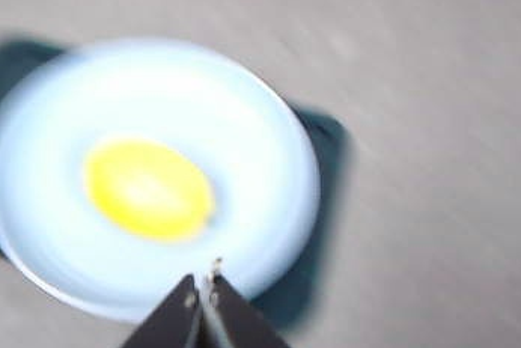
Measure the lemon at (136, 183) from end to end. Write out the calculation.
Real size: about 7.9 cm
Endpoints: (85, 158), (207, 219)
Size in pixels = sqrt((207 - 85)^2 + (219 - 158)^2) = 136 px
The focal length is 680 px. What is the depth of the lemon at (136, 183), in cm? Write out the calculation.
Distance = focal length * real size / size in pixels = 680 * 7.9 / 136 = 39.5 cm
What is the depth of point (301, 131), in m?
0.43
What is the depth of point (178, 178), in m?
0.38
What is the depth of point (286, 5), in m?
0.54
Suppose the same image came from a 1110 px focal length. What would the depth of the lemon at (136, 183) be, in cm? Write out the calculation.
Distance = focal length * real size / size in pixels = 1110 * 7.9 / 136 = 64.5 cm
